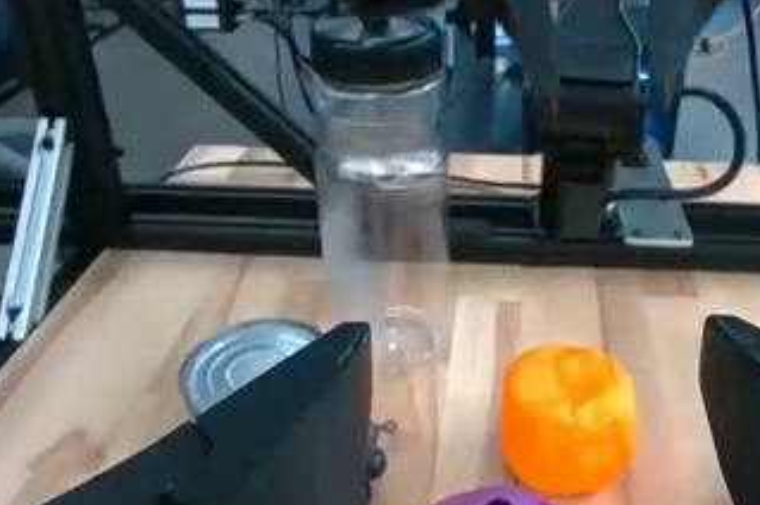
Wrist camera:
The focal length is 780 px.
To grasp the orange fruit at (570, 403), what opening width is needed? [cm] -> around 6.4cm
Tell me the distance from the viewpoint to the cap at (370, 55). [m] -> around 0.376m
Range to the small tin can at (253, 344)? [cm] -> around 44.3cm
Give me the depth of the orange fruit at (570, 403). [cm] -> around 37.5cm
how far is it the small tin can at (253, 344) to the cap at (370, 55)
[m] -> around 0.181m
